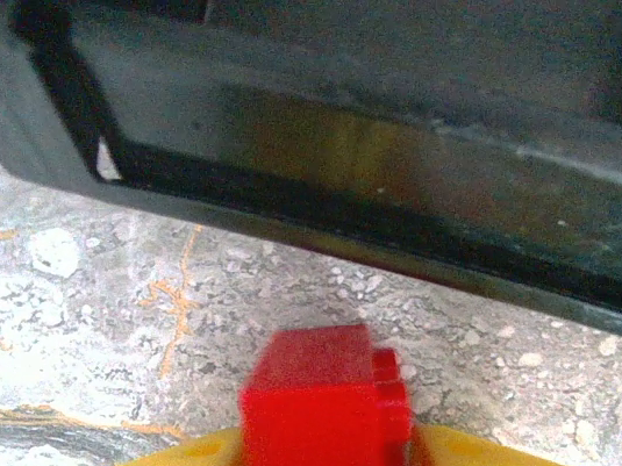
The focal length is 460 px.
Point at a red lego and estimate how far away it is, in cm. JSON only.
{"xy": [324, 407], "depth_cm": 6.9}
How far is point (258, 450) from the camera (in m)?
0.072
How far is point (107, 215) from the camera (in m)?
0.092
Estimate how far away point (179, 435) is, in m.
0.099
